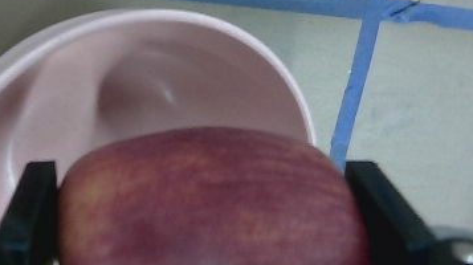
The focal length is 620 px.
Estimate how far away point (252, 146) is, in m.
0.14
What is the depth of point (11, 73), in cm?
15.3
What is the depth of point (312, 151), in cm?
14.2
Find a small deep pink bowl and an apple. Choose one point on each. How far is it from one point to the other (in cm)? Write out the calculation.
Small deep pink bowl: at (105, 77), depth ≈ 21.8 cm
Apple: at (213, 243), depth ≈ 11.8 cm
Gap across the image ≈ 3.9 cm
Depth gap = 21.8 - 11.8 = 10.0 cm
Straight-line distance = √(gap across the image² + depth gap²) = √(3.9² + 10.0²) = 10.7 cm
